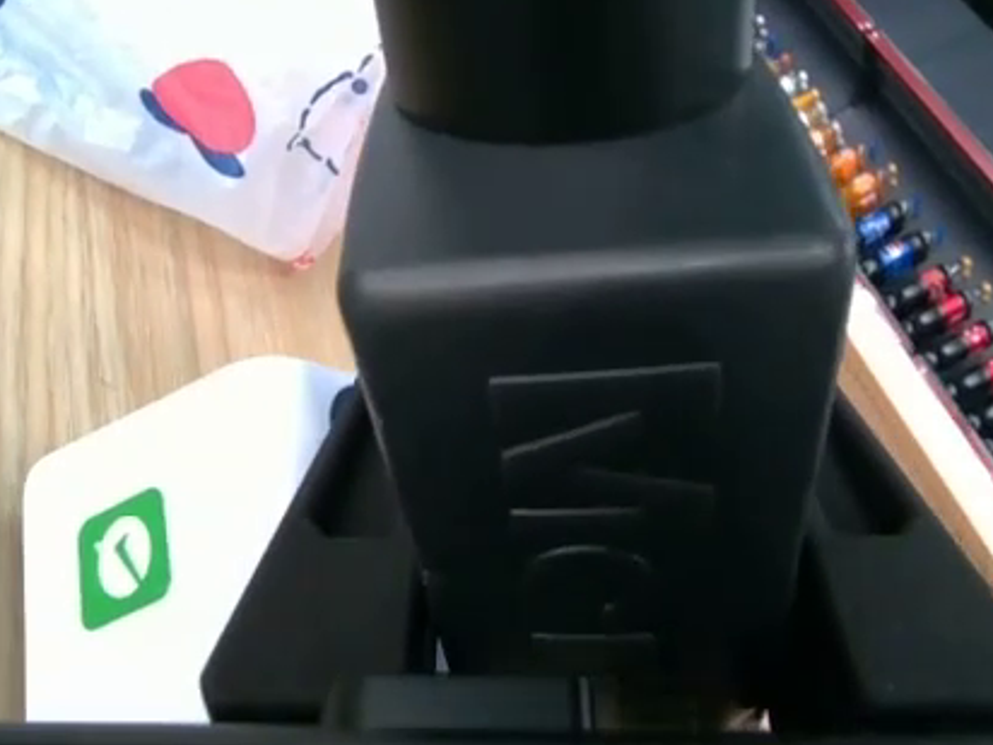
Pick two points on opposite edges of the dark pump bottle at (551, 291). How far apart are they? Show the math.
Real span ~ 3.5 cm
Opposite edges: (341, 291), (849, 291)
Span in the image = 849 - 341 = 508 px
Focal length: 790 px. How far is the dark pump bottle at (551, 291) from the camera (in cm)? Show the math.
Distance from the camera = focal length * real span / span in the image = 790 * 3.5 / 508 = 5.4 cm
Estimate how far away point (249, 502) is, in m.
0.123
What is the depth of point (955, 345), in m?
1.775
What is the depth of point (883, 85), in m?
2.226
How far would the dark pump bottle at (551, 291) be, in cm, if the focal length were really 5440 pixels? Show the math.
Distance from the camera = focal length * real span / span in the image = 5440 * 3.5 / 508 = 37.5 cm
